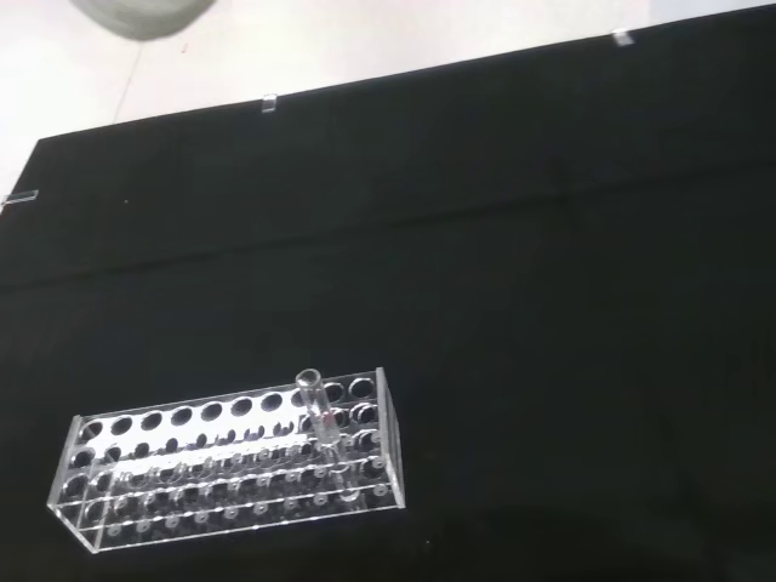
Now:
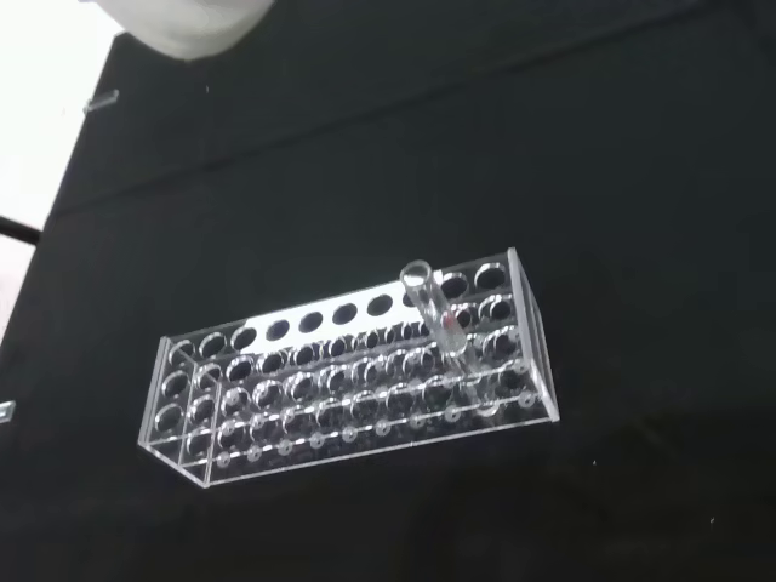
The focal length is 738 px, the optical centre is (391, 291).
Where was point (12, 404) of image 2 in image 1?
out of view
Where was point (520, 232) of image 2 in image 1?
[388, 355]
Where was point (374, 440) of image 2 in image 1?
[251, 518]
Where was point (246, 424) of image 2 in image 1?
[141, 497]
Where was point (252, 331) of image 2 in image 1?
[158, 416]
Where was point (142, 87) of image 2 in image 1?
[63, 190]
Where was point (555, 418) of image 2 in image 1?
[402, 506]
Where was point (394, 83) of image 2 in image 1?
[296, 220]
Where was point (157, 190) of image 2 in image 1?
[69, 285]
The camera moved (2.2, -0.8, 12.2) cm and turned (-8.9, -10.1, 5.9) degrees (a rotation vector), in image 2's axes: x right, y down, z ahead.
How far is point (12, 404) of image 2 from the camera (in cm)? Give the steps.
Same point in image 1: out of view, so can't triangulate
Depth by eye ~ 62.6 cm
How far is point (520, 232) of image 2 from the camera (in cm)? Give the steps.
Same point in image 1: (388, 355)
Lens distortion: small
Without the rotation = (388, 355) rotated by (8.9, 10.1, -5.9) degrees = (520, 233)
Disparity in y = 233 - 232 = 1 px, too small to triangulate
Depth by eye ~ 53.8 cm
